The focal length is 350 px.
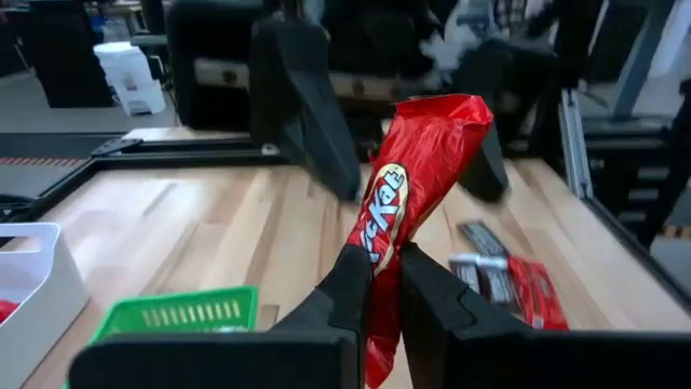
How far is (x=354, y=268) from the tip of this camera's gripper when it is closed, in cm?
2.5

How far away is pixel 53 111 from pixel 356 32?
4770 millimetres

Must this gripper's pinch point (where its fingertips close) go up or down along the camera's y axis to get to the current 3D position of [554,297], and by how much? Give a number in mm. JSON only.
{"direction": "down", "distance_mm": 70}

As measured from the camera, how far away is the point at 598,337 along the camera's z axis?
0.035 metres

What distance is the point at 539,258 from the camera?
366mm

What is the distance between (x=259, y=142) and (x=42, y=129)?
4.260 meters

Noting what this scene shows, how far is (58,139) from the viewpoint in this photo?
3.043 metres

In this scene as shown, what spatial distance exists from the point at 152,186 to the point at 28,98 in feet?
16.610

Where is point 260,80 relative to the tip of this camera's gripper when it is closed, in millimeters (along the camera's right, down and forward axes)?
(-47, -68, 38)

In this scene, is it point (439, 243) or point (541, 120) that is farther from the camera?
point (541, 120)

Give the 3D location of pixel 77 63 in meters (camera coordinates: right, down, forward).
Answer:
(-2.605, -1.289, 3.317)

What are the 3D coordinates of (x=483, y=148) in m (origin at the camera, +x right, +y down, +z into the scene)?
(0.051, -0.019, 0.133)

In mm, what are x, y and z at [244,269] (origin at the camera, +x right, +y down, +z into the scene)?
(-111, 77, 372)

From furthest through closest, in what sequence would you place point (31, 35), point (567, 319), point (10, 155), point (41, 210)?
point (31, 35)
point (10, 155)
point (41, 210)
point (567, 319)

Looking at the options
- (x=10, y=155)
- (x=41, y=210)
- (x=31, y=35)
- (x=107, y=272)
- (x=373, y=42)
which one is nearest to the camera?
(x=373, y=42)

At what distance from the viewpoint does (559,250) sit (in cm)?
37.6

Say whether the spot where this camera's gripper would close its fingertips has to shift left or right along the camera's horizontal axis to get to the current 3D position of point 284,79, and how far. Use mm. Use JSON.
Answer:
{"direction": "left", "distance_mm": 36}

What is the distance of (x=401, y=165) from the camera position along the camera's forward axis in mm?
103

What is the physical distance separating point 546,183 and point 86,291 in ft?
1.895

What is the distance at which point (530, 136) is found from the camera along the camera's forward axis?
1.834ft

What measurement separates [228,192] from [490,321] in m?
0.487

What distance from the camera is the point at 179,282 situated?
1.180 feet

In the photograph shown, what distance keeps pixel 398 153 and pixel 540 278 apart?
29.1 cm

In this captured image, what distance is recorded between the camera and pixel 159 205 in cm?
48.4

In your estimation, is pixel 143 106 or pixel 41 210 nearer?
pixel 41 210

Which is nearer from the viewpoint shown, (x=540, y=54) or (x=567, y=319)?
(x=540, y=54)

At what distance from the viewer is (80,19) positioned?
122.91 inches
